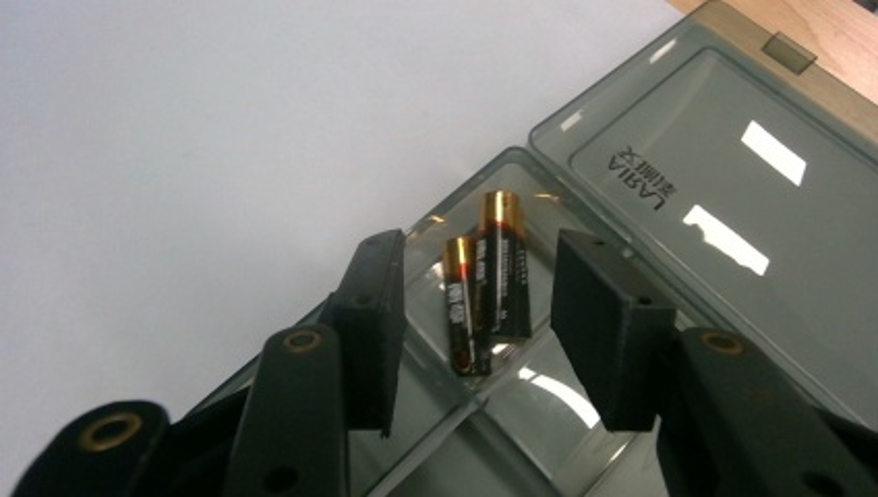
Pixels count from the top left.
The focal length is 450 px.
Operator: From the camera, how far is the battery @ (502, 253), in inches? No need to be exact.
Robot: 6 inches
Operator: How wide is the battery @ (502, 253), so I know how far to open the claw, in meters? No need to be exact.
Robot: 0.02 meters
